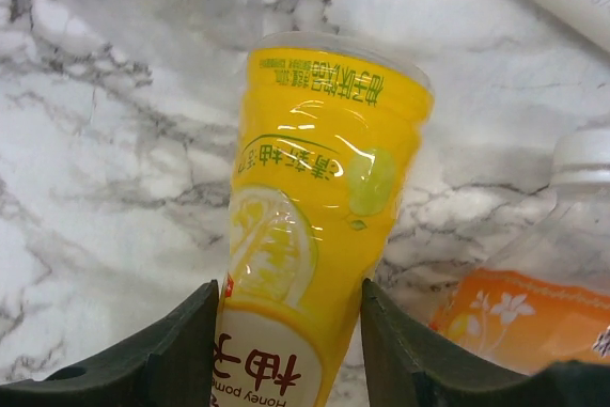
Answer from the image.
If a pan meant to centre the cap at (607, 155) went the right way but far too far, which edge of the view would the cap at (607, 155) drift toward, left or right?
left

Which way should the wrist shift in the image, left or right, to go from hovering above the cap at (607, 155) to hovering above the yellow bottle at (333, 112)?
left

